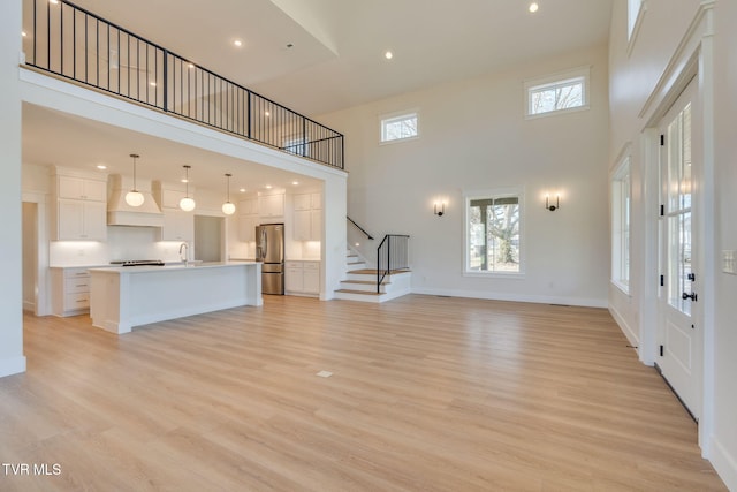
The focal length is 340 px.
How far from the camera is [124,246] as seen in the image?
295 inches

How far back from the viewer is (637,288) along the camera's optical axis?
148 inches

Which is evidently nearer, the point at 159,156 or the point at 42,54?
the point at 159,156

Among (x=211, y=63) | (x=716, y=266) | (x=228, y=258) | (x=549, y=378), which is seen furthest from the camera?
(x=228, y=258)

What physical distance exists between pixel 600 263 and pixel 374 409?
593cm

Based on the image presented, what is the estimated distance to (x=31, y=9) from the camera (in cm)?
563

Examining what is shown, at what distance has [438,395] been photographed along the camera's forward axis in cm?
275

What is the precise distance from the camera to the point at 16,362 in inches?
127

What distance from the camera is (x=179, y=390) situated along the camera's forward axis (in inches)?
113

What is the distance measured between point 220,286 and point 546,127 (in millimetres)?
7220

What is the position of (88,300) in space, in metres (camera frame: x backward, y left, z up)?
(-6.25, 5.16, -1.00)

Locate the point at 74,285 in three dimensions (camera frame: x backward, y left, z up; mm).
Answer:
(-6066, 5260, -700)

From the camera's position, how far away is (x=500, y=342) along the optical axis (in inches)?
167

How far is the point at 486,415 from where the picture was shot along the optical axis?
7.97 feet

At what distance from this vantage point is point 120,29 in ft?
13.5

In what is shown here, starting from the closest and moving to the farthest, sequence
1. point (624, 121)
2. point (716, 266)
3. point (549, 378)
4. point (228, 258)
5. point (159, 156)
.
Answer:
point (716, 266) → point (549, 378) → point (624, 121) → point (159, 156) → point (228, 258)

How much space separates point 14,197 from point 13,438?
2251 mm

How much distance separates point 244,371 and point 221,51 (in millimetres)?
6917

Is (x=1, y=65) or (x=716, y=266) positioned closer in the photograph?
(x=716, y=266)

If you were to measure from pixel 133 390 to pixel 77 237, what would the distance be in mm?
5190

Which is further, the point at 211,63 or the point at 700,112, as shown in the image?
the point at 211,63

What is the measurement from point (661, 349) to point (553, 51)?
608 cm

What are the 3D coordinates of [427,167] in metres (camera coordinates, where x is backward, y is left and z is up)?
(-8.29, -1.45, 1.91)
